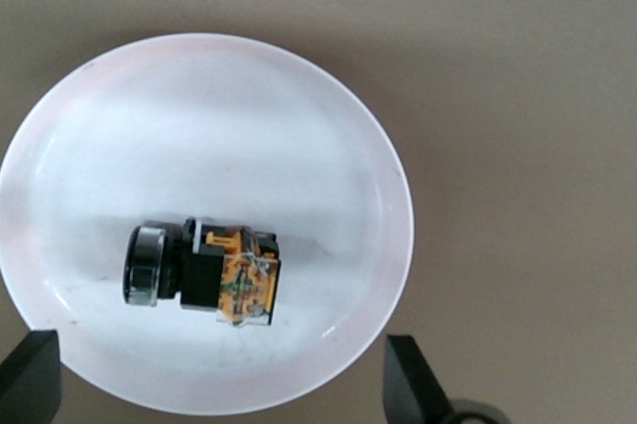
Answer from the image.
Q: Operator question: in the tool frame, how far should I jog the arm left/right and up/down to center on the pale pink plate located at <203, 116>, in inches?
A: 0.6 inches to the left / 2.5 inches up
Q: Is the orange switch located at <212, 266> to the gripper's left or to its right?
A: left
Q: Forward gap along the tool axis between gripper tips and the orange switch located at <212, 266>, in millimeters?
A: 74 millimeters
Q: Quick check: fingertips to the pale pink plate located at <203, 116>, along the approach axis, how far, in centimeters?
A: 9.2 centimeters
